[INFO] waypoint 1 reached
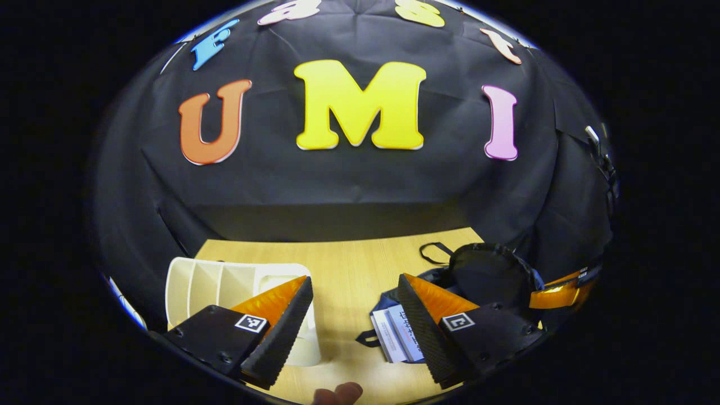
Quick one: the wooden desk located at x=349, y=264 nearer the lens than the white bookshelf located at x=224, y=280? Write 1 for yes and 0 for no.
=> 0
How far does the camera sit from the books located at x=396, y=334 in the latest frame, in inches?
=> approx. 9.6 in
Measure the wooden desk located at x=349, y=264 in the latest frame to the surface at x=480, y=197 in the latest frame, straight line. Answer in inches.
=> approx. 20.5 in
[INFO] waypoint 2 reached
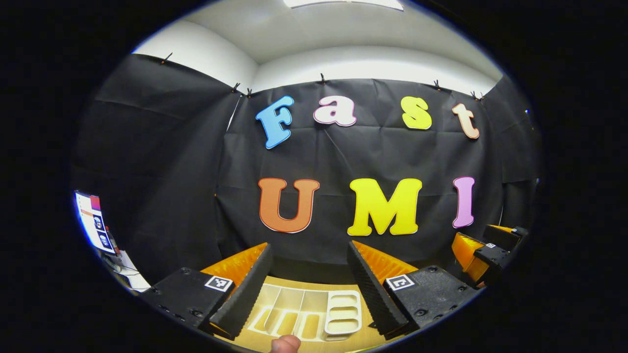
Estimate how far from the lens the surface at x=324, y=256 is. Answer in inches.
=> approx. 23.6 in
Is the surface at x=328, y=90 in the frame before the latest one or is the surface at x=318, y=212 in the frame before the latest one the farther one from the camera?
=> the surface at x=318, y=212 in the frame before the latest one
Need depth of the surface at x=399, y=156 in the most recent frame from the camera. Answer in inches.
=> approx. 24.0 in
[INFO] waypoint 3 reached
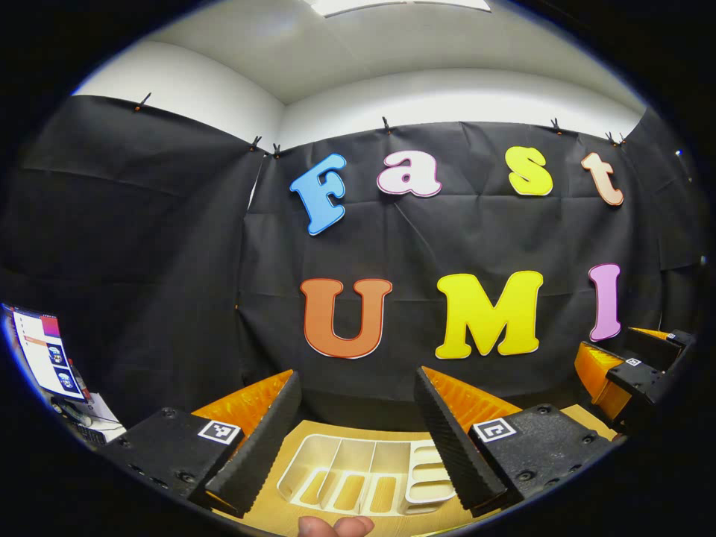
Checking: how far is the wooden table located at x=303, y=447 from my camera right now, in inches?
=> approx. 14.3 in
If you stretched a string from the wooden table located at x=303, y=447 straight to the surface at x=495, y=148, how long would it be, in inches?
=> approx. 45.7 in
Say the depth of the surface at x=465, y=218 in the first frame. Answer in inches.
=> approx. 23.7 in
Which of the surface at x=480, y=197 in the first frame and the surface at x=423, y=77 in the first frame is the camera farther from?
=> the surface at x=480, y=197 in the first frame
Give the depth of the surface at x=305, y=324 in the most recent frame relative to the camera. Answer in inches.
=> approx. 27.5 in
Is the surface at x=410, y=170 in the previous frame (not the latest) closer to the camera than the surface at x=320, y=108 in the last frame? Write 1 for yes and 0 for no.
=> 1
